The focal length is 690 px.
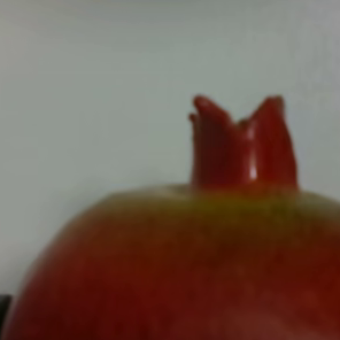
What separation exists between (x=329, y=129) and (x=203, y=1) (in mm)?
37

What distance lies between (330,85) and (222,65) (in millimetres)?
22

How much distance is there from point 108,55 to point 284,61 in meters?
0.036

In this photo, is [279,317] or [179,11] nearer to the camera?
[279,317]

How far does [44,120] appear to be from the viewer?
0.478 feet

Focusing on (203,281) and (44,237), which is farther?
(44,237)

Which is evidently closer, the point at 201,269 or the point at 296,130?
the point at 201,269

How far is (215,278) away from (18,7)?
8.7 centimetres

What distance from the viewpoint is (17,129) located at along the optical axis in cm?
14.6

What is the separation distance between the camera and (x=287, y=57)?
142 millimetres

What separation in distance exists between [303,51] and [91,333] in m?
0.080

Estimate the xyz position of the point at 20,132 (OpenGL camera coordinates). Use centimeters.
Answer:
(-3.1, 0.8, -14.6)

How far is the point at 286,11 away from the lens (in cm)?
14.3

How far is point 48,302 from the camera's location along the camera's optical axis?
0.095m

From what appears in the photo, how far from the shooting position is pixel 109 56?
0.477 ft

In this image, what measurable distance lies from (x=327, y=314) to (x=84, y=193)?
7.2cm

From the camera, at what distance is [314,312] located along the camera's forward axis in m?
0.082

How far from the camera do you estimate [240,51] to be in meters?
0.143

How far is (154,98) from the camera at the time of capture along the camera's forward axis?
0.144 metres

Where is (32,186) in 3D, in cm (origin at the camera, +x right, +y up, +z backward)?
(-2.8, -0.3, -14.5)

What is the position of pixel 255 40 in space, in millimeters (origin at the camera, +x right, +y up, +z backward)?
(18, 27, -143)
